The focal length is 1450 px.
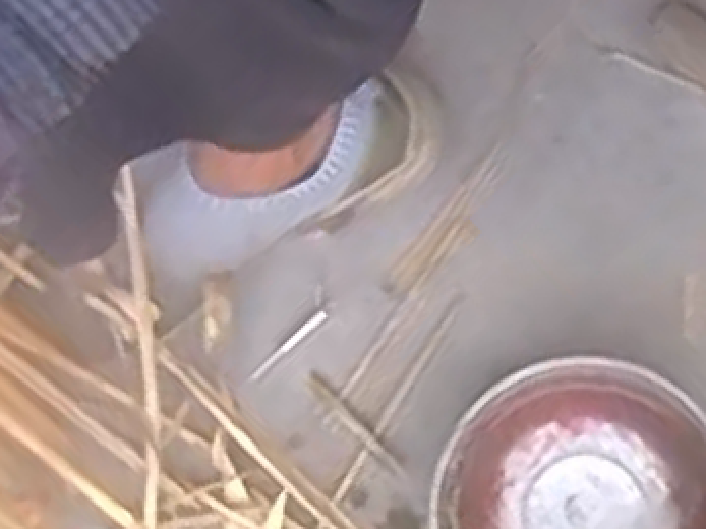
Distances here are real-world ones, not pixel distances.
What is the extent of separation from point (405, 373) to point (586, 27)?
24.9 cm

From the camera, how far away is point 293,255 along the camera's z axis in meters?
0.890

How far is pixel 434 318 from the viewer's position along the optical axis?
34.40 inches

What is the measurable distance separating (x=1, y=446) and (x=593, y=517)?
33.8 cm

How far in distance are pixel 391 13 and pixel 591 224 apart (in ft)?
1.250

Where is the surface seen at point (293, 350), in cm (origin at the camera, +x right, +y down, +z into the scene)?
(-3.5, 5.2, 88.0)

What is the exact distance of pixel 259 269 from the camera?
89.0 centimetres

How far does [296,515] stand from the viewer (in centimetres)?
84.9

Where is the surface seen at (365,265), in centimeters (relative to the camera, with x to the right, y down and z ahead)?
(0.8, 0.1, 88.6)

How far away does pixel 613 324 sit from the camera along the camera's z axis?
85.9cm

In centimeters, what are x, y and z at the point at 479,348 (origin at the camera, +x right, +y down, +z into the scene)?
(7.6, 5.1, 86.8)

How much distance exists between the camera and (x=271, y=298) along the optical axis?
888 millimetres

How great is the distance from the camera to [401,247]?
88.5 cm

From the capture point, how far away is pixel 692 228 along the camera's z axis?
872 millimetres

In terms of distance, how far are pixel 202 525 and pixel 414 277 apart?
19.0 centimetres

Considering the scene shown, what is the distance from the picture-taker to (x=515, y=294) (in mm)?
871

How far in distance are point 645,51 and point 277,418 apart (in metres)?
0.322

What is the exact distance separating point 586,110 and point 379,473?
25.8 centimetres
